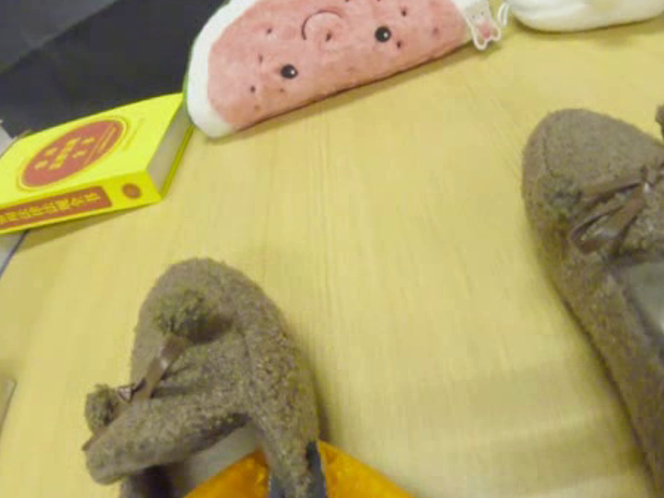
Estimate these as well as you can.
Q: Which is closer to where the photo was taken from, point <255, 214> or point <315, 304>?
A: Point <315, 304>
Q: How far is point <298, 49> located from point <69, 148>?
A: Around 27 centimetres
Q: Estimate depth: point <298, 49>.
A: Around 38 centimetres
Q: Which object, point <284, 146> or point <524, 416>, has more distance to the camera?
A: Point <284, 146>
Q: How far back from the lens is point <69, 148>?
A: Around 44 centimetres
